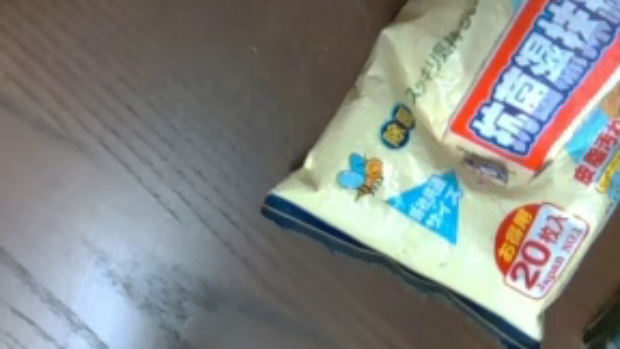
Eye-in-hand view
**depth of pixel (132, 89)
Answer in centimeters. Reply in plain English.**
Pixel (132, 89) appears at a camera distance of 31.2 cm.

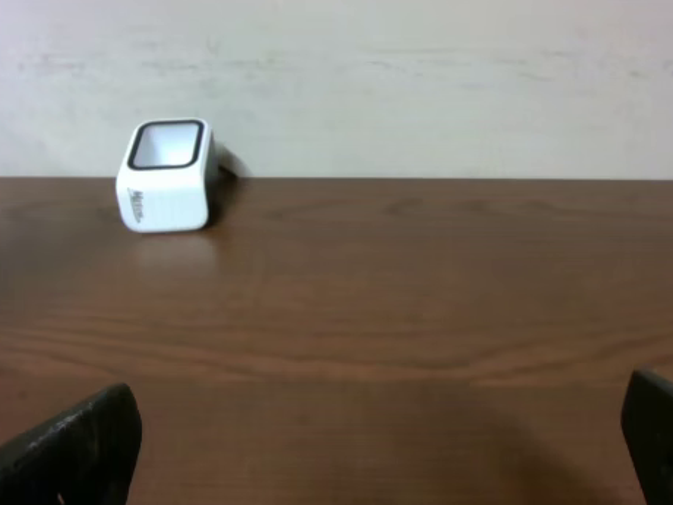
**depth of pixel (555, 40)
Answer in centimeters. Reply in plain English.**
Pixel (555, 40) appears at a camera distance of 49.7 cm.

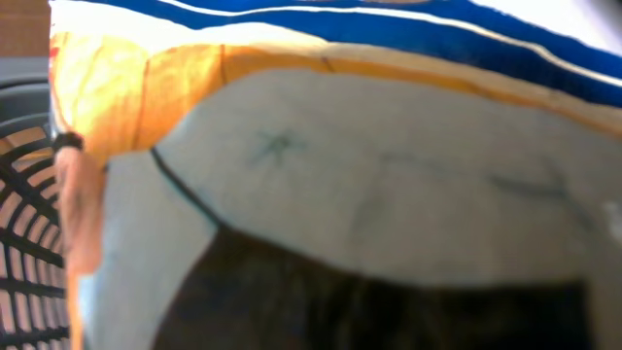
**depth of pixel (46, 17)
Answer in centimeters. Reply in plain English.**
Pixel (46, 17) appears at a camera distance of 27.3 cm.

